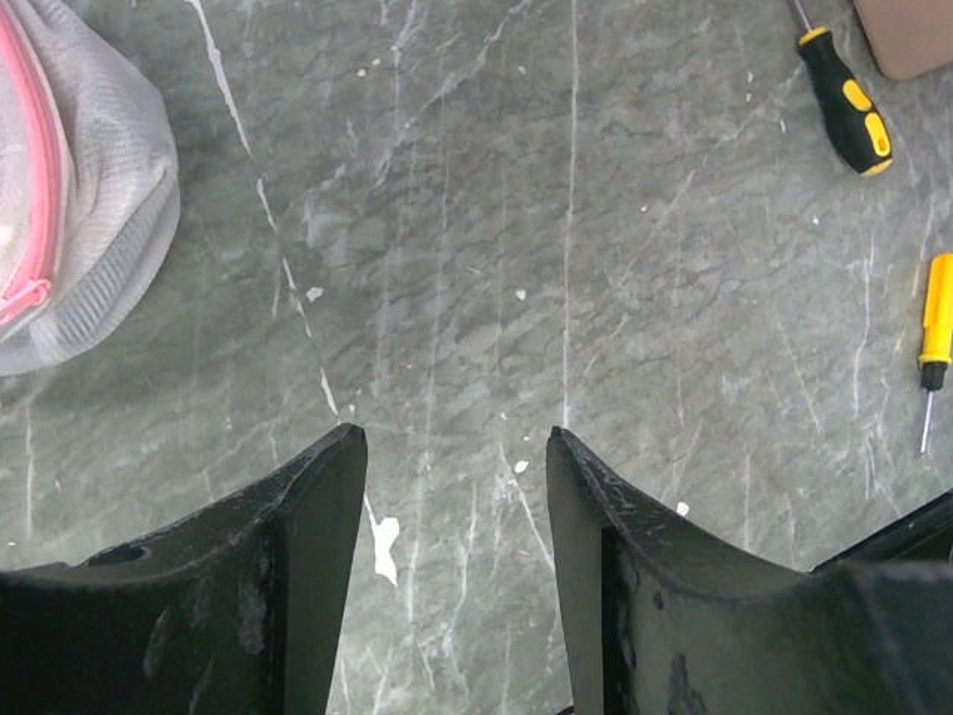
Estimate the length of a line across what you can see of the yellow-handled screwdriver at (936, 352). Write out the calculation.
Real size ≈ 14.1 cm
Edge pixels: (925, 452), (948, 254)
Size in the image = √((948 - 925)² + (452 - 254)²) = 199 px
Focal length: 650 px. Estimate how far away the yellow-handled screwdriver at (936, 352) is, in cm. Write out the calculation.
Depth = focal length × real size / size in the image = 650 × 14.1 / 199 = 46.1 cm
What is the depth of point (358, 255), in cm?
33.2
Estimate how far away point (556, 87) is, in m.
0.376
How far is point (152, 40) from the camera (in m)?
0.308
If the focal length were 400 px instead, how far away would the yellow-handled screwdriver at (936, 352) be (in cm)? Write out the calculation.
Depth = focal length × real size / size in the image = 400 × 14.1 / 199 = 28.3 cm
